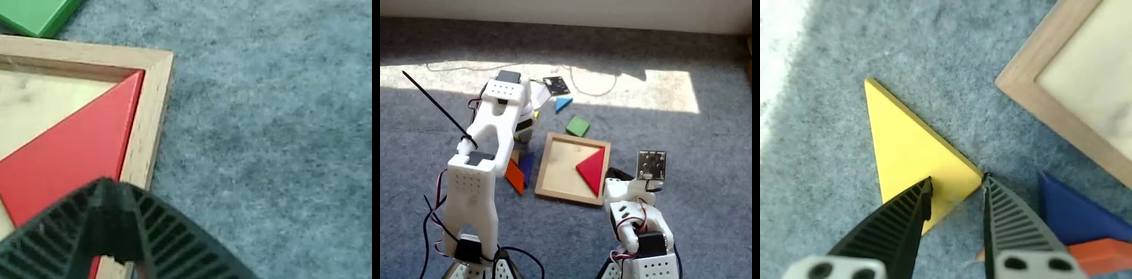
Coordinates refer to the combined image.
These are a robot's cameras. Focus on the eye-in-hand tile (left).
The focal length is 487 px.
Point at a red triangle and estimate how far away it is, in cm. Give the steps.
Location: (73, 153)
Edge pixels: (4, 205), (132, 121)
Apparent size = sqrt((132 - 4)^2 + (205 - 121)^2) = 153 px
Real size: about 5.3 cm
Depth = focal length * real size / apparent size = 487 * 5.3 / 153 = 16.9 cm
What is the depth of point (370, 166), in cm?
16.3
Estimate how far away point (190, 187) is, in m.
0.170
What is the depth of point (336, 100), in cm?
17.5
